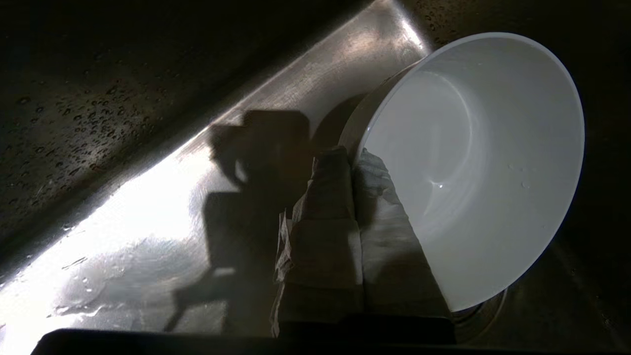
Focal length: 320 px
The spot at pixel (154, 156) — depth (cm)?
20.7 cm
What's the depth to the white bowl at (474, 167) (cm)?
19.7 cm
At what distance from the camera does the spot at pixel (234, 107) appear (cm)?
22.6 cm
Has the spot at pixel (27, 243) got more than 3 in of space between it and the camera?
yep
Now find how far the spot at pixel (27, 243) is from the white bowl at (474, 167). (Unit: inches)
10.5 in
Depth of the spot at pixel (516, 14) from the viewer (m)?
0.216 m
